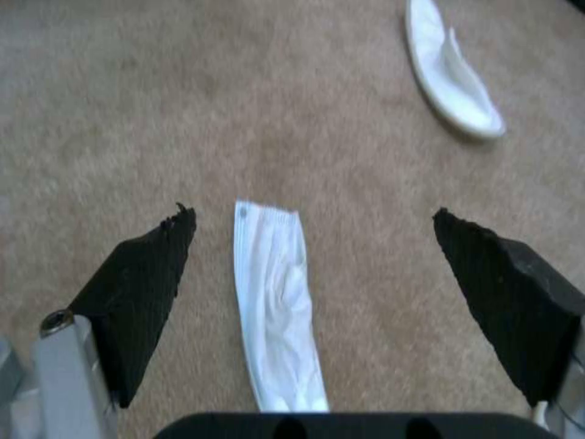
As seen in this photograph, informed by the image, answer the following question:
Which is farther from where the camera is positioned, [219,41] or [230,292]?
[219,41]

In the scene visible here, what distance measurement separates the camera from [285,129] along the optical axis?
0.341m

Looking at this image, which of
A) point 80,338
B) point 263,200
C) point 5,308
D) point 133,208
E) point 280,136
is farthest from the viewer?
point 280,136

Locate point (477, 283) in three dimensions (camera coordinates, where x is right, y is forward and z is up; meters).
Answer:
(0.063, 0.100, -0.017)

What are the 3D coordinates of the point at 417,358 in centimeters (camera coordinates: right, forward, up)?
(10.9, 25.8, -9.2)

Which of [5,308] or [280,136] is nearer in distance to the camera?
[5,308]

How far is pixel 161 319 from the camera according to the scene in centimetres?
9.4

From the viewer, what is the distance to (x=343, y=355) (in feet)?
0.795

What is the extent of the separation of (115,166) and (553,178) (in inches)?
22.56

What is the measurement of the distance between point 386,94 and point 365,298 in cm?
25.4

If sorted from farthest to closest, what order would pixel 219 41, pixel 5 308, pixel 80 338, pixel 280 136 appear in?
1. pixel 219 41
2. pixel 280 136
3. pixel 5 308
4. pixel 80 338

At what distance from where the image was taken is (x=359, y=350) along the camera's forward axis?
9.77 inches

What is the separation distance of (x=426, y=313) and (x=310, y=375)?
0.437 ft

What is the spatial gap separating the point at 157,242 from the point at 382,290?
231 millimetres

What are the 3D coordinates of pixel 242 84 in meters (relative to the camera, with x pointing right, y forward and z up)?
(-0.060, 0.356, 0.121)

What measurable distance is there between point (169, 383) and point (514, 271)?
0.204 meters

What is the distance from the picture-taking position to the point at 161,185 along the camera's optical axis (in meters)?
0.269

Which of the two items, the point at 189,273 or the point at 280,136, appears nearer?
the point at 189,273

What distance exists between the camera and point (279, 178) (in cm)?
30.8

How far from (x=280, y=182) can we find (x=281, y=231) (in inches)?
2.17

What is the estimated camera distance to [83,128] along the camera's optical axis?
0.273m

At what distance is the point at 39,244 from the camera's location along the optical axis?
0.220m

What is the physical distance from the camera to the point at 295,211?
0.965 ft
